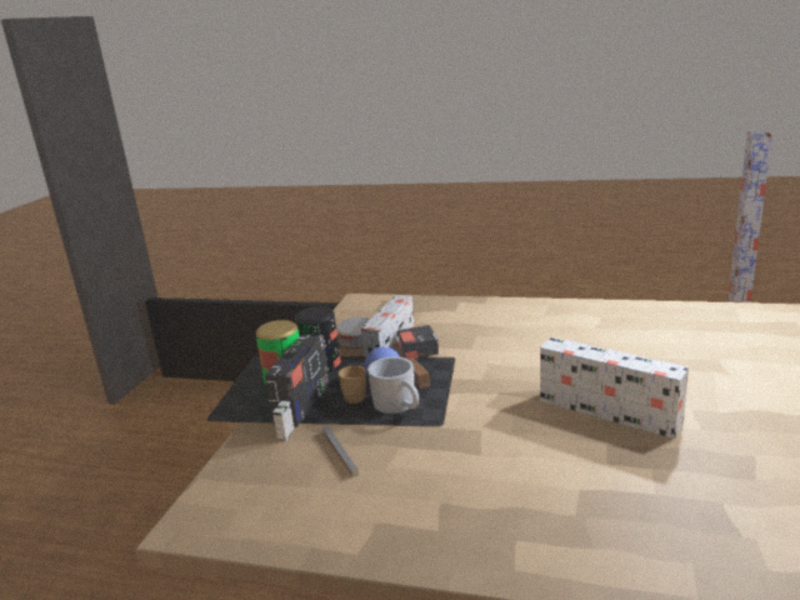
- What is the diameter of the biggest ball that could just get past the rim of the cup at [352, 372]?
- around 43 millimeters
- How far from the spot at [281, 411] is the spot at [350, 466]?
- around 152 millimeters
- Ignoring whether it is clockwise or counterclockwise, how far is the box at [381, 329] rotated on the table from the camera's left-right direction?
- around 67°
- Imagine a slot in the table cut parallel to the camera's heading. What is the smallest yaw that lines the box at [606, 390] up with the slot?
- around 51°
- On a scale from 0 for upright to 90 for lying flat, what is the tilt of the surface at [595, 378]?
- around 0°
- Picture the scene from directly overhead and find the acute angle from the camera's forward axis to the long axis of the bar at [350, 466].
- around 23°
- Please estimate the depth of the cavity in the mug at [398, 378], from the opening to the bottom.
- around 63 millimeters
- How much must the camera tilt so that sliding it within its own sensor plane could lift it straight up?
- around 22°
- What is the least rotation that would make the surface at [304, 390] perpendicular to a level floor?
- around 0°
